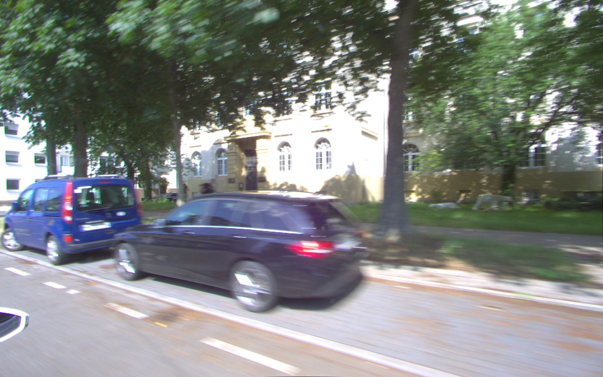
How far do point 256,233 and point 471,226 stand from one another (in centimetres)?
837

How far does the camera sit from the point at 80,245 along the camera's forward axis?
6.34 metres

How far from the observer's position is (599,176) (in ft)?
61.9

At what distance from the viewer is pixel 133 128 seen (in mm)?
17172

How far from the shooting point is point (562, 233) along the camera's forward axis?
327 inches

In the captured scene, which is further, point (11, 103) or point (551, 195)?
point (551, 195)

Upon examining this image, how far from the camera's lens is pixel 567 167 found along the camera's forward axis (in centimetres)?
1966

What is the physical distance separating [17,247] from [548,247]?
12.9 meters

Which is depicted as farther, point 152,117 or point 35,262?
point 152,117

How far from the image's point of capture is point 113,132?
17326 mm

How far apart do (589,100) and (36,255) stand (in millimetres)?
14544

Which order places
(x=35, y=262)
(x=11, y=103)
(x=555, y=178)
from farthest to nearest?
(x=555, y=178) > (x=11, y=103) > (x=35, y=262)

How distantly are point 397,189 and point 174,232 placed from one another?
468cm

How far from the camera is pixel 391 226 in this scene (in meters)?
6.92

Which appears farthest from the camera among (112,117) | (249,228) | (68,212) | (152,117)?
(112,117)

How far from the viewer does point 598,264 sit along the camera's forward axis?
5.48 metres

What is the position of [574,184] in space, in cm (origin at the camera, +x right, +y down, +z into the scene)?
(1722, -57, 1945)

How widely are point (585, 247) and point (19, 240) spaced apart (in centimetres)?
1334

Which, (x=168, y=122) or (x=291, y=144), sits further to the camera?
(x=291, y=144)

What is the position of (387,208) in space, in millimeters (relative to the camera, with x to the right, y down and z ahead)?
(1940, 304, 6989)

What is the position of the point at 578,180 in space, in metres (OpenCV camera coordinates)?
(17.37, -0.82, 19.37)

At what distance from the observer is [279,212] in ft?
12.8

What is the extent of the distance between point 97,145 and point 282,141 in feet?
43.7
